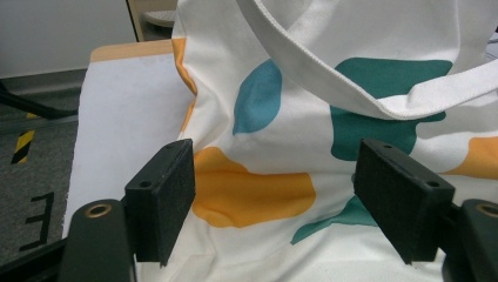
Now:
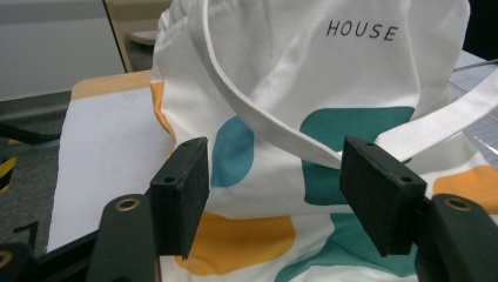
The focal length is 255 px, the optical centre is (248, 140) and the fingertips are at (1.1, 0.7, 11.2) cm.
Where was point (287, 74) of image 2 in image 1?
[322, 13]
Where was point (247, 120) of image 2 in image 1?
[279, 59]
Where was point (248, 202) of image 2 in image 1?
[272, 149]
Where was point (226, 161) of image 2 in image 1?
[252, 106]
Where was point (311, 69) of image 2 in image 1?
[347, 11]
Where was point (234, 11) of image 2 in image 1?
out of view
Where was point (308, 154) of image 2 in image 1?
[341, 99]
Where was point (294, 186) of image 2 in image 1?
[322, 133]
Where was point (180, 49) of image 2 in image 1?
[205, 1]
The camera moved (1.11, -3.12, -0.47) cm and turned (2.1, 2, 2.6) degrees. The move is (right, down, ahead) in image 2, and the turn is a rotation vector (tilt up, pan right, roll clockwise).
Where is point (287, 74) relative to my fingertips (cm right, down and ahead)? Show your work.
Same point in image 1: (322, 13)
Lens distortion: small
Without the rotation = (322, 13) rotated by (-2.1, -2, -2.6) degrees = (306, 23)
Parallax in y = 23 - 74 = -51 px
Pixels from centre = 23 - 140 = -117 px
Depth = (focal length · move down - pixels from centre · move ahead) / parallax = (255 · (-3.12) - (-117) · (-0.47)) / (-51) = (-795.6 - 54.99) / (-51) = -850.59 / (-51) = 16.7 cm
Right of the camera = (x - centre x) · depth / focal length = (287 - 248) · 16.7 / 255 = 2.6 cm
Down from the camera = (y - centre y) · depth / focal length = (74 - 140) · 16.7 / 255 = -4.3 cm
From the fingertips = (right, down, depth) - fingertips = (2.6, -4.3, 16.7) - (1.1, 0.7, 11.2) = (1.5, -5.0, 5.5) cm
Between the fingers? no
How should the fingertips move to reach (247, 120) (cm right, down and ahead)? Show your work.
Same point in image 1: (279, 59)
Lens distortion: small
Without the rotation = (279, 59) rotated by (-2.1, -2, -2.6) degrees = (266, 68)
Parallax in y = 68 - 120 = -52 px
Pixels from centre = 68 - 140 = -72 px
Depth = (focal length · move down - pixels from centre · move ahead) / parallax = (255 · (-3.12) - (-72) · (-0.47)) / (-52) = (-795.6 - 33.84) / (-52) = -829.44 / (-52) = 16.0 cm
Right of the camera = (x - centre x) · depth / focal length = (247 - 248) · 16.0 / 255 = -0.1 cm
Down from the camera = (y - centre y) · depth / focal length = (120 - 140) · 16.0 / 255 = -1.3 cm
From the fingertips = (right, down, depth) - fingertips = (-0.1, -1.3, 16.0) - (1.1, 0.7, 11.2) = (-1.2, -2.0, 4.8) cm
Between the fingers? no
